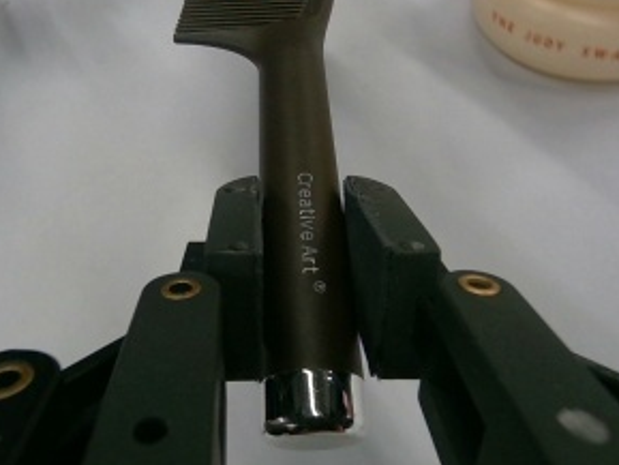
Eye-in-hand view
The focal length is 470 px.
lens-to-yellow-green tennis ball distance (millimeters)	not found
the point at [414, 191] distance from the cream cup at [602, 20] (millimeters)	84
